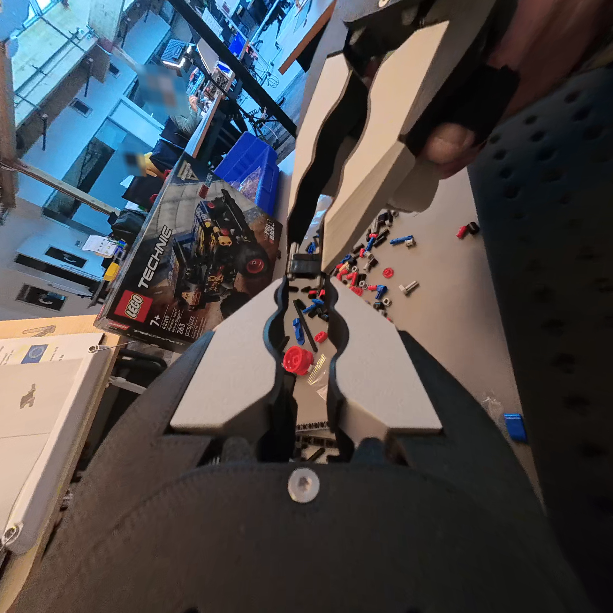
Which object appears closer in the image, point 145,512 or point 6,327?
point 145,512

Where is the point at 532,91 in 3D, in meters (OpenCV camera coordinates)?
(0.124, -0.118, 0.141)

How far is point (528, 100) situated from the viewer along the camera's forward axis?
14.7cm

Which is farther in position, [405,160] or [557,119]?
[557,119]

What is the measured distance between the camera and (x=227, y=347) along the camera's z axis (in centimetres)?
8.7

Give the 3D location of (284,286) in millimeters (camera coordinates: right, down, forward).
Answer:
(-11, -10, 125)

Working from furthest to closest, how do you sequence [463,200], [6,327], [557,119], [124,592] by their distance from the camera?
[6,327] → [463,200] → [557,119] → [124,592]

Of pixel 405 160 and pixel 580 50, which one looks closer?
pixel 405 160

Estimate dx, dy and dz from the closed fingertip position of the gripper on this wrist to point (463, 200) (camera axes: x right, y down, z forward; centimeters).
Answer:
(14.7, -8.3, 8.9)

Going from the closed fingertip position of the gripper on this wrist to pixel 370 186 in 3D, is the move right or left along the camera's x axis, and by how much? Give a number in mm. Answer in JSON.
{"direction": "right", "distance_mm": 28}

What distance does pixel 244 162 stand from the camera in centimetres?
60.5

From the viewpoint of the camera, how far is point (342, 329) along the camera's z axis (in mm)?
97

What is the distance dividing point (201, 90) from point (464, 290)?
3477mm

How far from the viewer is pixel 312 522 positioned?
1.75 inches

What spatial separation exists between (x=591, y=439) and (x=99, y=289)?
553.4 cm

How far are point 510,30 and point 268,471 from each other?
0.178 m

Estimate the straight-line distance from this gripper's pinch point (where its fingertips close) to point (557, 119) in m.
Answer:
0.225

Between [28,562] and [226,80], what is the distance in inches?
138.08

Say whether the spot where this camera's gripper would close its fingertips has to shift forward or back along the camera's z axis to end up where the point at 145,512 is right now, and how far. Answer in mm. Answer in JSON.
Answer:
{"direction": "back", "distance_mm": 106}

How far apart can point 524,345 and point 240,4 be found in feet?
21.448

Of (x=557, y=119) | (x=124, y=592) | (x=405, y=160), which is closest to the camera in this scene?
(x=124, y=592)

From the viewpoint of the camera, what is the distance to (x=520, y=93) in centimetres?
14.0

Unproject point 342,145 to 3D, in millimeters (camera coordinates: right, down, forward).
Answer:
(20, -91, 145)

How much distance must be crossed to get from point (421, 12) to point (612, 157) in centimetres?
15.6

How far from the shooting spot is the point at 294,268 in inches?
5.60

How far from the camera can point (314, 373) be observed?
0.944 feet

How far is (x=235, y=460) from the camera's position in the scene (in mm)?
56
